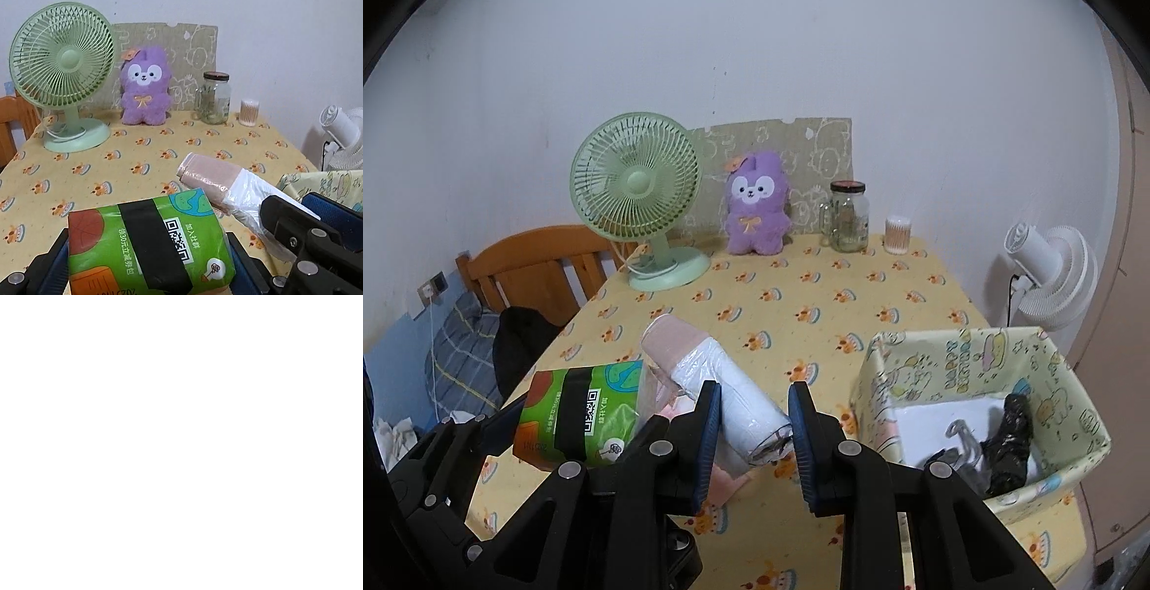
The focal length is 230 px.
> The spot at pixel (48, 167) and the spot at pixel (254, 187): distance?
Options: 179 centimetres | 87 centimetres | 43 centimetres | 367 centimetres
43 centimetres
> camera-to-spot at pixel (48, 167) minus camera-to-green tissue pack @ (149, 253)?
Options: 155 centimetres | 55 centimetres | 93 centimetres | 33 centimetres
33 centimetres
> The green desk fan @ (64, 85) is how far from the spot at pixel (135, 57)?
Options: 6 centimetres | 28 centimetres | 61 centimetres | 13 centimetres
28 centimetres
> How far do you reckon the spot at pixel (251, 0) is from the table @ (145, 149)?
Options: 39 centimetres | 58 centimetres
58 centimetres
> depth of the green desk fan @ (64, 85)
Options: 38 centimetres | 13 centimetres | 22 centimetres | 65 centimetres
38 centimetres
